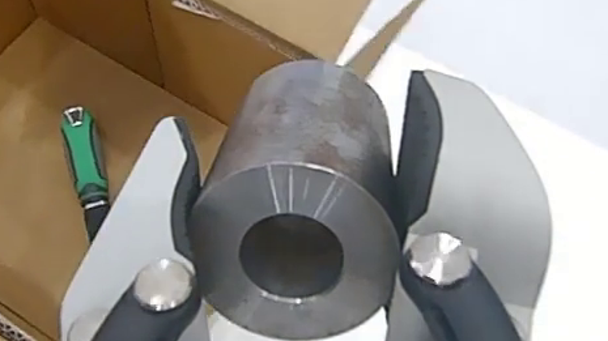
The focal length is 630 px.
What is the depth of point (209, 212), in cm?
10.8
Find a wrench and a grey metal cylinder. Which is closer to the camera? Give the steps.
Wrench: at (81, 161), depth ≈ 50.6 cm
Grey metal cylinder: at (296, 205), depth ≈ 10.6 cm
Depths: 10.6 < 50.6
Answer: grey metal cylinder
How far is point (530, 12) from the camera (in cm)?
147.1
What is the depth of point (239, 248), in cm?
10.9
